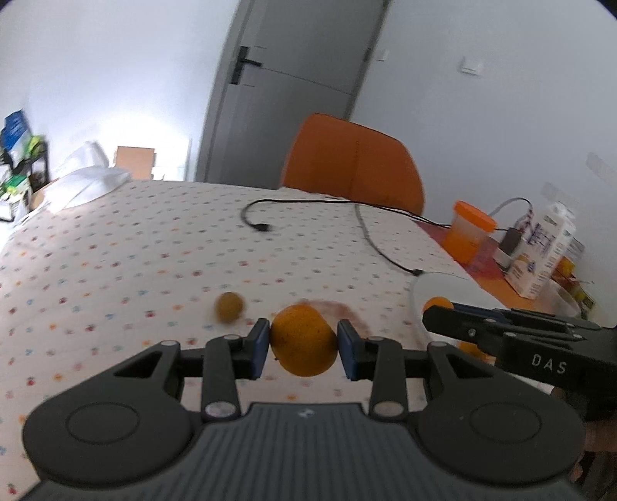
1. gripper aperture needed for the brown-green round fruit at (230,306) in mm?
27 millimetres
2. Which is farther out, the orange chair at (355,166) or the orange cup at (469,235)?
the orange chair
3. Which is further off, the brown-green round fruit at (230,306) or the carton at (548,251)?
the carton
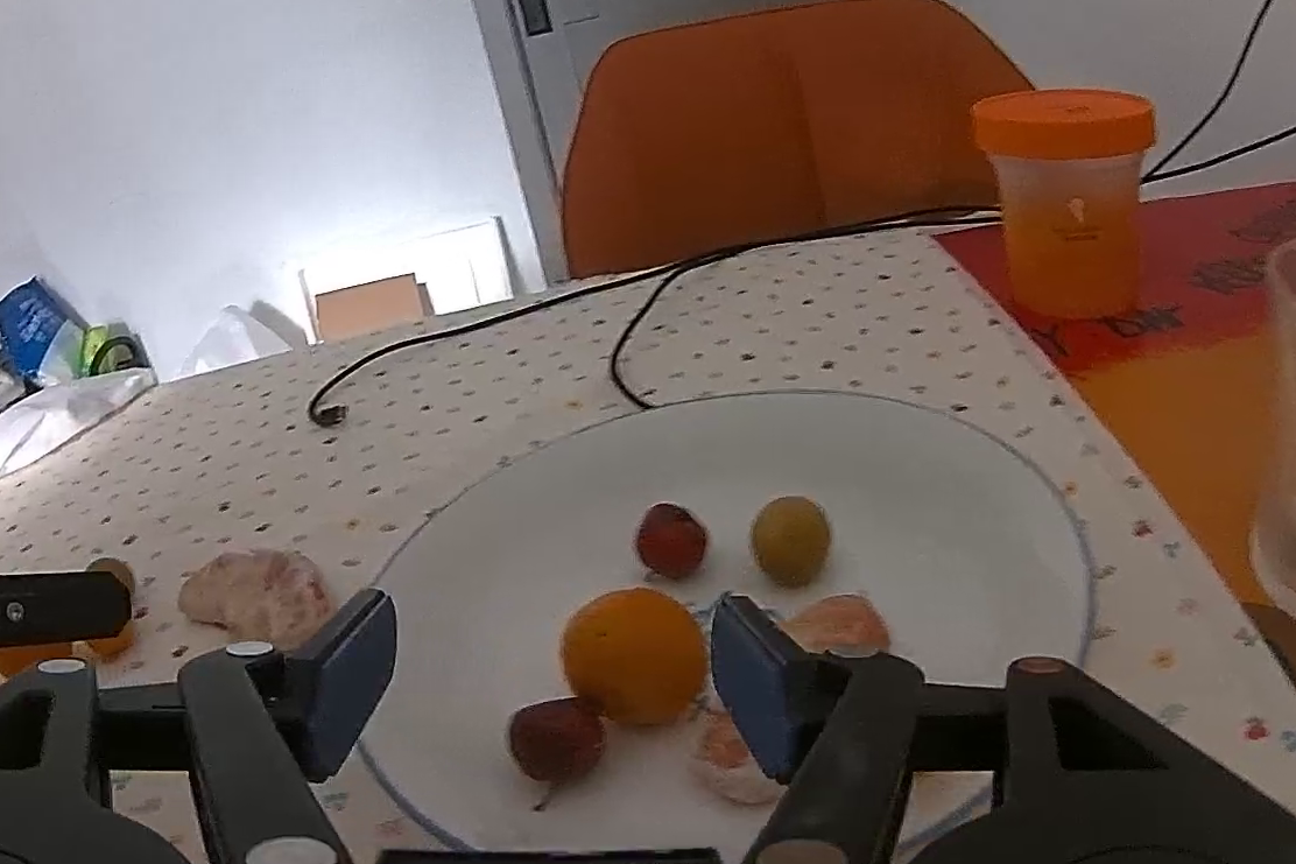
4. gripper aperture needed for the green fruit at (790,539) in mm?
25 millimetres
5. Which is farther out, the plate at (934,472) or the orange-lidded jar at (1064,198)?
the orange-lidded jar
